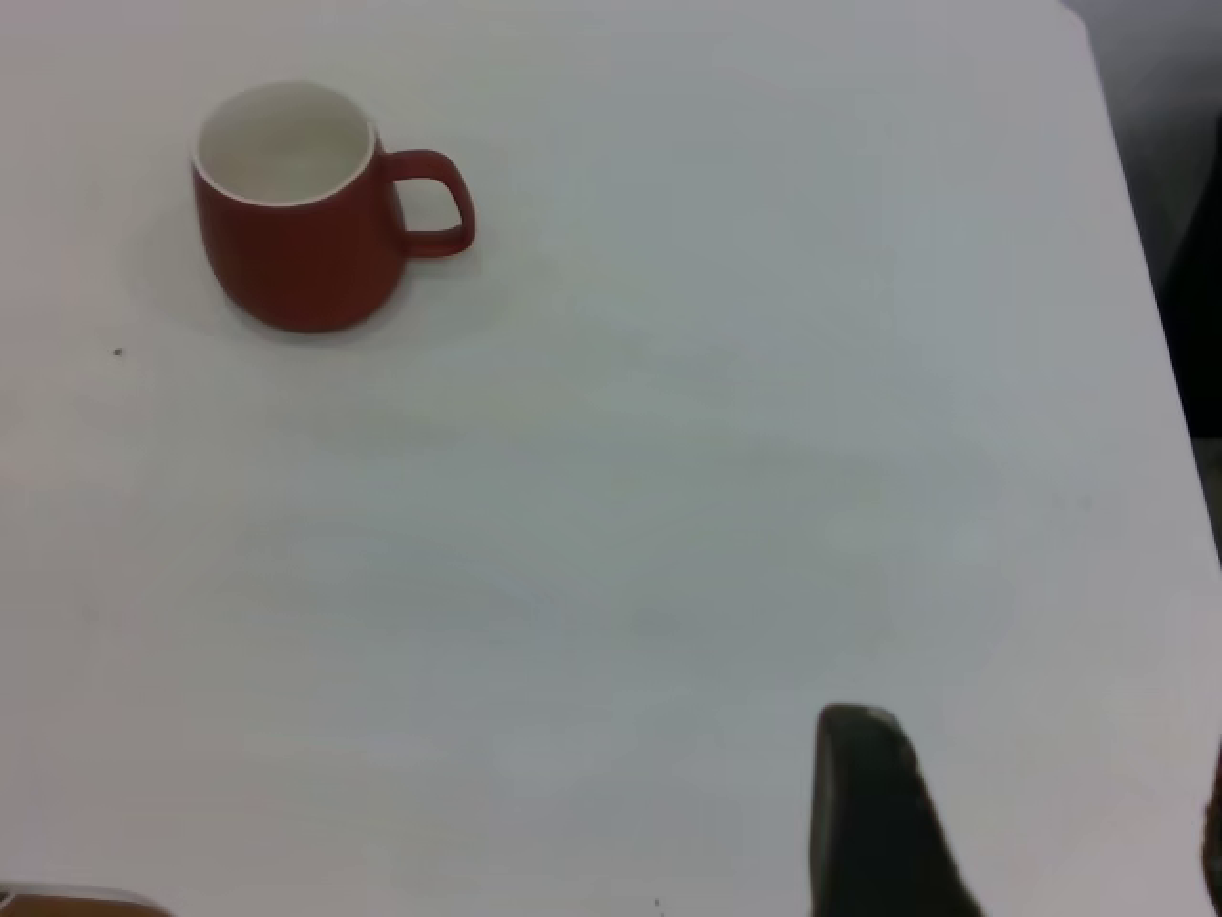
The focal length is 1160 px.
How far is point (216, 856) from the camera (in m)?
0.43
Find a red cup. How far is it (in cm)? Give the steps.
Position in the image: (308, 243)
Edge pixels: (212, 268), (383, 149)
Span in the image = √((383 - 212)² + (268 - 149)²) = 208 px
Physical span ≈ 9.5 cm
Distance = focal length · physical span / span in the image = 1160 · 9.5 / 208 = 53.0 cm
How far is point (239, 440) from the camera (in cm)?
52.3
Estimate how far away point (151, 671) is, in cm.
46.8
